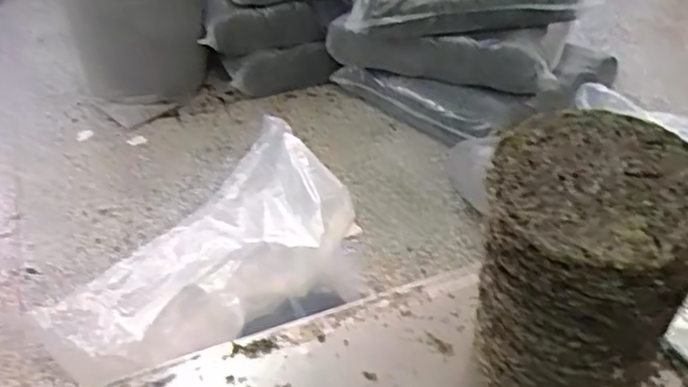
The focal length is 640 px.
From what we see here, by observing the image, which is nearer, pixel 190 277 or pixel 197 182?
pixel 190 277

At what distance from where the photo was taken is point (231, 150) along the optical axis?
2329 millimetres

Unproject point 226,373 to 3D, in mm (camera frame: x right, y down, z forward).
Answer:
(-144, 221, 791)

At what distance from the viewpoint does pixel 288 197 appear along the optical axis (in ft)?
4.844

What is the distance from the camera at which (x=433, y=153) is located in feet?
7.578

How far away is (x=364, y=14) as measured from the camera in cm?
223.4

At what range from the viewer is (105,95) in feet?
8.285

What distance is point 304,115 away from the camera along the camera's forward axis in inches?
101.28

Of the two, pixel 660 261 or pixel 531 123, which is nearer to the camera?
pixel 660 261

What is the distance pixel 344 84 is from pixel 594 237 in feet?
7.319

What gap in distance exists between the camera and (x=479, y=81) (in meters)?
2.399

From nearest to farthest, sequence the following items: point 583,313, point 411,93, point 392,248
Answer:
point 583,313 < point 392,248 < point 411,93

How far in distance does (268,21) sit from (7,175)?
1.089 m

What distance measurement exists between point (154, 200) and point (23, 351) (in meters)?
0.677

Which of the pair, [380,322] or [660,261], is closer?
[660,261]

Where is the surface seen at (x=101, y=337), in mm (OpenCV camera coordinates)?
(-474, 282, 1266)

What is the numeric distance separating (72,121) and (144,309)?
144.2 cm

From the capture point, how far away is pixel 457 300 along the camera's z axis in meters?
0.885

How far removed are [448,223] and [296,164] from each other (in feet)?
2.570

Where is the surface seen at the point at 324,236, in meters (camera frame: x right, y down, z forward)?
(-0.042, 0.090, 1.355)

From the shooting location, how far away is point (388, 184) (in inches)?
88.52

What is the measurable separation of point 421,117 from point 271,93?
669 millimetres

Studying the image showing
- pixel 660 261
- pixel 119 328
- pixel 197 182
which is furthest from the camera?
pixel 197 182
